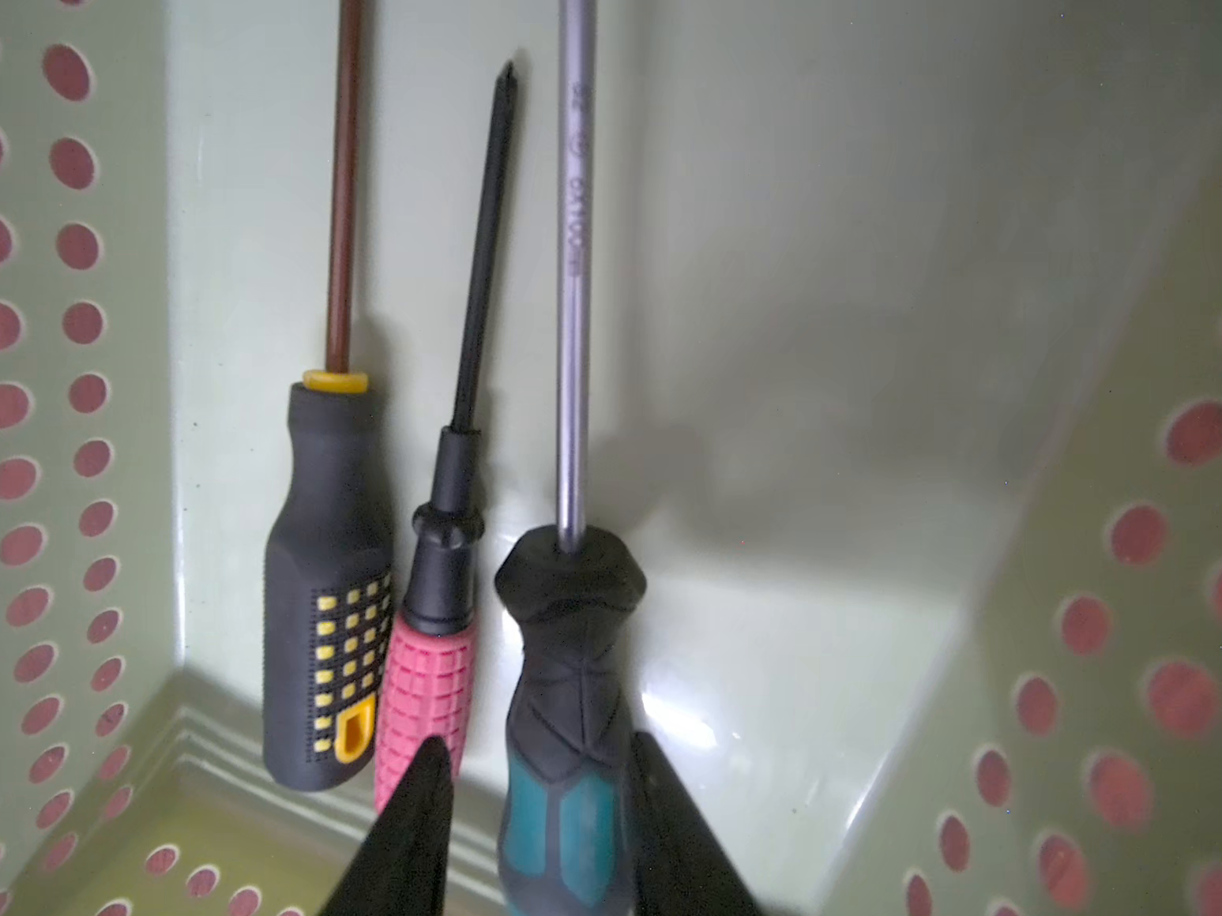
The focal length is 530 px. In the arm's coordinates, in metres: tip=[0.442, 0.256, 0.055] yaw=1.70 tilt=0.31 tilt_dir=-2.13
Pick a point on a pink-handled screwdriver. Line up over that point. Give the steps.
Pink-handled screwdriver: at (428, 672)
Going straight down, the gripper lands at: (545, 743)
Offset right in the picture ≈ -0.031 m
Offset up in the picture ≈ -0.002 m
Picture right, in the arm's axes = (cos(yaw), sin(yaw)) = (cos(1.70), sin(1.70)) = (-0.129, 0.992)
Picture up, in the arm's axes = (-sin(yaw), cos(yaw)) = (-0.992, -0.129)
Move = offset right · picture right + offset up · picture up = -0.031 · (-0.129, 0.992) + (-0.002) · (-0.992, -0.129) = (0.006, -0.030) m
New position = tip + move = (0.442, 0.256) + (0.006, -0.030) = (0.448, 0.226) m
Length of the move = √(0.006² + (-0.030)²) = 0.031 m
Lined up before the move (within 0.02 m)? 0.031 ≥ 0.02, so no
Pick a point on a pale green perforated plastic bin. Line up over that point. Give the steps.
Pale green perforated plastic bin: at (960, 444)
Going straight down, the gripper lands at: (545, 743)
Offset right in the picture ≈ 0.072 m
Offset up in the picture ≈ 0.050 m
Picture right, in the arm's axes = (cos(yaw), sin(yaw)) = (cos(1.70), sin(1.70)) = (-0.129, 0.992)
Picture up, in the arm's axes = (-sin(yaw), cos(yaw)) = (-0.992, -0.129)
Move = offset right · picture right + offset up · picture up = 0.072 · (-0.129, 0.992) + 0.050 · (-0.992, -0.129) = (-0.059, 0.065) m
New position = tip + move = (0.442, 0.256) + (-0.059, 0.065) = (0.383, 0.321) m
Length of the move = √((-0.059)² + 0.065²) = 0.088 m
Lined up before the move (within 0.02 m)? 0.088 ≥ 0.02, so no
